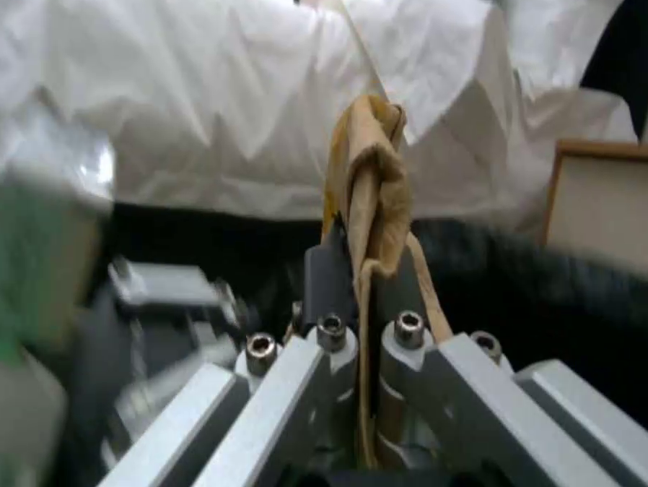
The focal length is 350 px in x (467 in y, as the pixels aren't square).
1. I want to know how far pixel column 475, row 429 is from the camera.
approx. 7 centimeters
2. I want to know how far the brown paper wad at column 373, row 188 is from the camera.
approx. 11 centimeters
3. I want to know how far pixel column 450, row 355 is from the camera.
approx. 8 centimeters
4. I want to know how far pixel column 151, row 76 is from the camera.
approx. 42 centimeters
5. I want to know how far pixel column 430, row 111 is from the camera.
approx. 44 centimeters
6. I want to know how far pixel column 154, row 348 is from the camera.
approx. 13 centimeters
